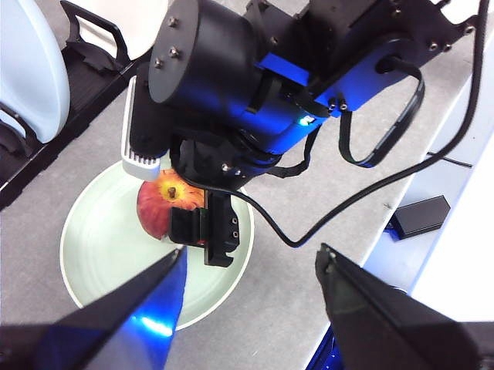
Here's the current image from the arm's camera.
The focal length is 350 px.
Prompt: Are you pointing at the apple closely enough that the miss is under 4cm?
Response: Nope.

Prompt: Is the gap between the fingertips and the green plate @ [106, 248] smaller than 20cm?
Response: Nope.

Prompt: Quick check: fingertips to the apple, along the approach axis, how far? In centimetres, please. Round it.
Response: That'd be 18cm.

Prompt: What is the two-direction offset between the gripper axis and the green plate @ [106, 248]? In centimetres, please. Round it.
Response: The gripper should go 16cm left and 13cm down.

